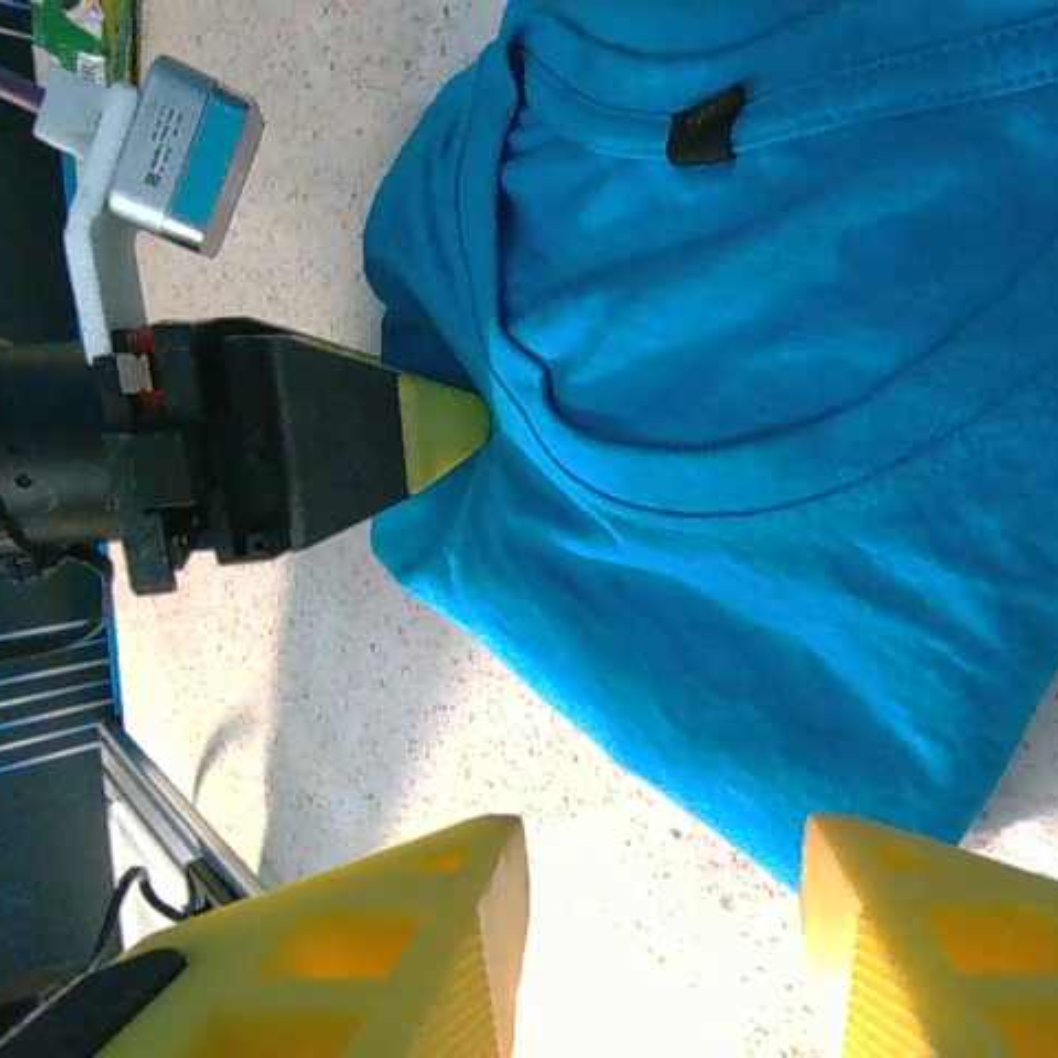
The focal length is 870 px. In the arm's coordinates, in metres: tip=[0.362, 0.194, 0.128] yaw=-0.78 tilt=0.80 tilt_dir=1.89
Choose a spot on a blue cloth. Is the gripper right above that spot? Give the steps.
Blue cloth: pixel (847, 395)
Where the gripper would land: (1021, 659)
Error right in the image ≈ -0.035 m
Error up in the image ≈ 0.053 m
Image right, in the arm's axes = (cos(yaw), sin(yaw)) = (cos(-0.78), sin(-0.78)) = (0.711, -0.703)
Image up, in the arm's axes = (-sin(yaw), cos(yaw)) = (0.703, 0.711)
Move = error right * image right + error up * image up = -0.035 * (0.711, -0.703) + 0.053 * (0.703, 0.711) = (0.012, 0.062) m
New position = tip + move = (0.362, 0.194) + (0.012, 0.062) = (0.374, 0.256) m
Length of the move = sqrt(0.012^2 + 0.062^2) = 0.063 m
Lined up (within 0.02 m)? 0.063 >= 0.02, so no
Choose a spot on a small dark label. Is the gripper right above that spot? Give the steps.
Small dark label: pixel (699, 137)
Where the gripper would land: (1021, 659)
Error right in the image ≈ -0.067 m
Error up in the image ≈ 0.110 m
Image right, in the arm's axes = (cos(yaw), sin(yaw)) = (cos(-0.78), sin(-0.78)) = (0.711, -0.703)
Image up, in the arm's axes = (-sin(yaw), cos(yaw)) = (0.703, 0.711)
Move = error right * image right + error up * image up = -0.067 * (0.711, -0.703) + 0.110 * (0.703, 0.711) = (0.030, 0.125) m
New position = tip + move = (0.362, 0.194) + (0.030, 0.125) = (0.392, 0.319) m
Length of the move = sqrt(0.030^2 + 0.125^2) = 0.129 m
Lined up (within 0.02 m)? 0.129 >= 0.02, so no
